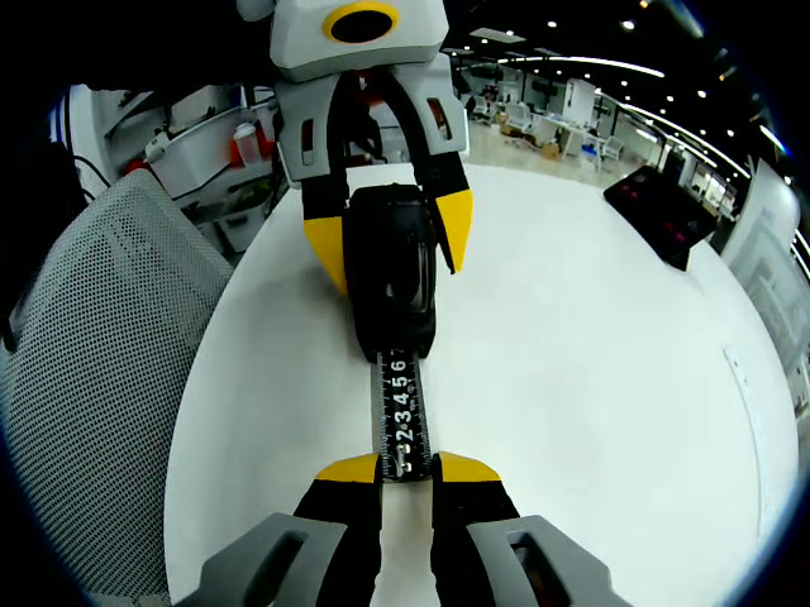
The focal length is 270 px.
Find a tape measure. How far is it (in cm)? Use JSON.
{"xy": [403, 424], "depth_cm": 12.5}
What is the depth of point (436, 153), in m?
0.122
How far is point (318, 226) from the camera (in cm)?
13.5
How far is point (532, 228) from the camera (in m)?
0.267
